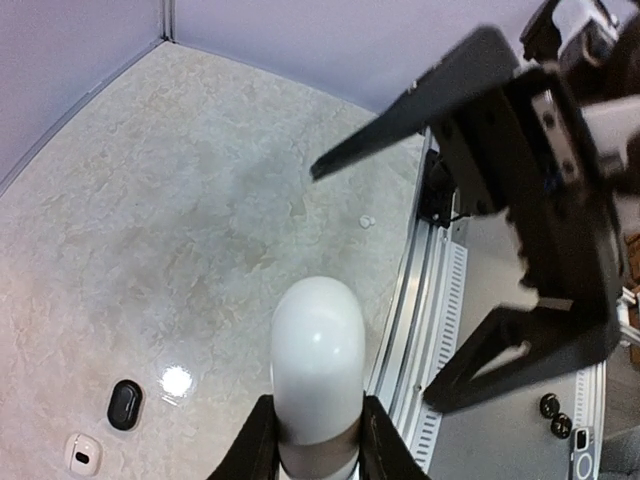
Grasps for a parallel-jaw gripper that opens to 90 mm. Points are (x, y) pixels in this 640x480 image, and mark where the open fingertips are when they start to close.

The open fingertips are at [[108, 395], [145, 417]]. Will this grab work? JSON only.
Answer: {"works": true}

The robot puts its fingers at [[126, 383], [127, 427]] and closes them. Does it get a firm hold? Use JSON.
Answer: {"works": false, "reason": "too_narrow"}

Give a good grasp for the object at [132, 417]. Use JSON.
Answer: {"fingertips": [[107, 397], [147, 413]]}

